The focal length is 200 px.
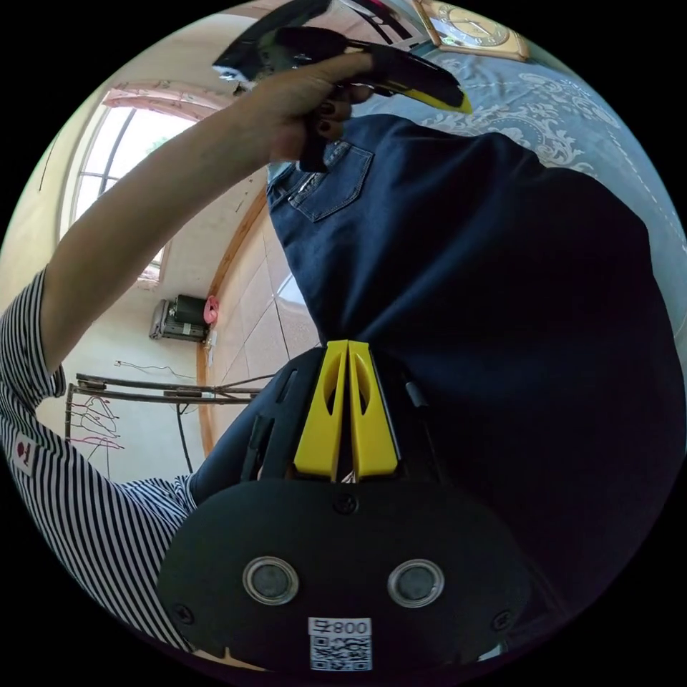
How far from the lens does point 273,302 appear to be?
2.076 meters

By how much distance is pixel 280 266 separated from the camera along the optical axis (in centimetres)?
210.0

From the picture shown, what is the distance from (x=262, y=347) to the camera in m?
2.120

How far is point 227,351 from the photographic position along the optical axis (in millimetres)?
2934

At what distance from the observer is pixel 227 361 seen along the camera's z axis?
2.883 metres

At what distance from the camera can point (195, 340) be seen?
4.098m

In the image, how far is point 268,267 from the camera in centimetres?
231.1

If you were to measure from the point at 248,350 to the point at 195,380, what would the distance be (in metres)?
2.673

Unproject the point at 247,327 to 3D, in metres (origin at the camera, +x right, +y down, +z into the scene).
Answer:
(-1.352, -0.297, 2.488)

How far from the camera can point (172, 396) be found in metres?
1.086

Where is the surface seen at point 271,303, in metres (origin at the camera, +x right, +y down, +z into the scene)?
(-0.848, -0.515, 2.098)

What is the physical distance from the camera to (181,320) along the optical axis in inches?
143.32

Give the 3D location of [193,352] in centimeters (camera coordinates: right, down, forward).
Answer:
(-373.7, 7.0, 401.6)
